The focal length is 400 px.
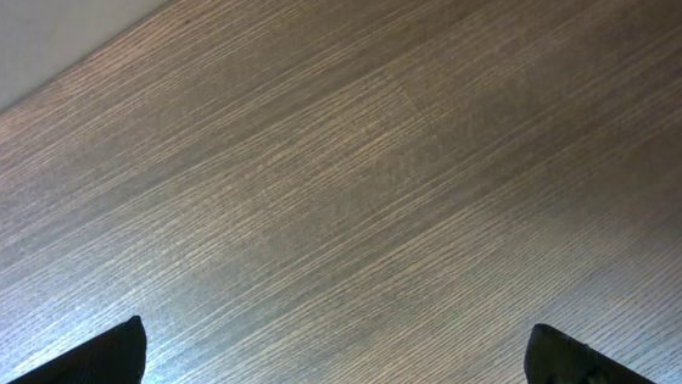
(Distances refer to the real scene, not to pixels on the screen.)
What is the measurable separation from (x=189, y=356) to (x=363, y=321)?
0.405ft

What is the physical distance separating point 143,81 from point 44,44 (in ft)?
0.23

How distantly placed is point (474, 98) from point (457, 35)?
0.05m

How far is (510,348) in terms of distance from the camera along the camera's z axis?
265 mm

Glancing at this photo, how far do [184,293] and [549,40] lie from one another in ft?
1.06

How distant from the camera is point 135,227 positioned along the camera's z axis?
28.4cm

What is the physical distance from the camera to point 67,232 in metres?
0.28

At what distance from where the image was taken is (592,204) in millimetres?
277

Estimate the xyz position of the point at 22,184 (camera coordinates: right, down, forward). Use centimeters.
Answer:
(-24.0, -0.5, 29.1)

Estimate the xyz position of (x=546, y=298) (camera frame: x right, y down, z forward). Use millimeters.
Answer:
(140, 72, 269)

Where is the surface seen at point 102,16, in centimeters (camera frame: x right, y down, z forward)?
(-17.6, -13.0, 29.0)

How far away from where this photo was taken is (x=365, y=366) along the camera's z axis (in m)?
0.27

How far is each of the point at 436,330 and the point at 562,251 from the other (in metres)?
0.10

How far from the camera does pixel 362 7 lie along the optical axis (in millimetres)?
303

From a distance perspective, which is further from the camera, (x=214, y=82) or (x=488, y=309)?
(x=214, y=82)

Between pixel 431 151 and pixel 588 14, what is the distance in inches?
6.29

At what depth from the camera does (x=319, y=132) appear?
290mm

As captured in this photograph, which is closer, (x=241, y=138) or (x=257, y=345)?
(x=257, y=345)

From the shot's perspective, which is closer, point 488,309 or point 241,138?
point 488,309

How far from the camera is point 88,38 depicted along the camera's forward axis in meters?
0.30

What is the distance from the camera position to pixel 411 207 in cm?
28.0
